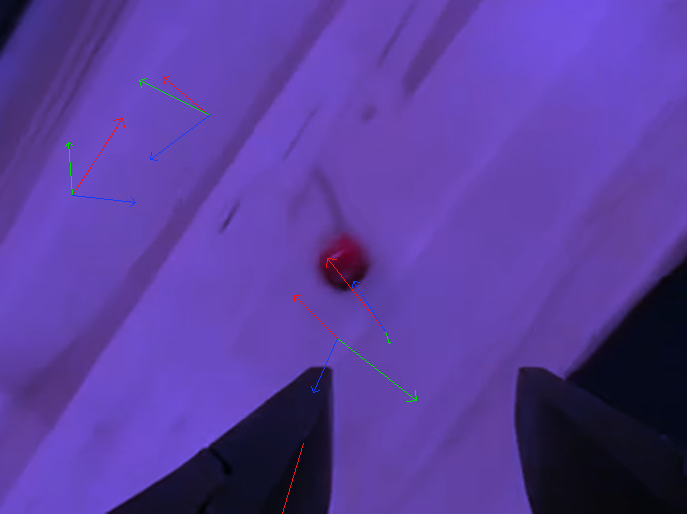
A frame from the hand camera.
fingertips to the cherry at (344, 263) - 16 cm.
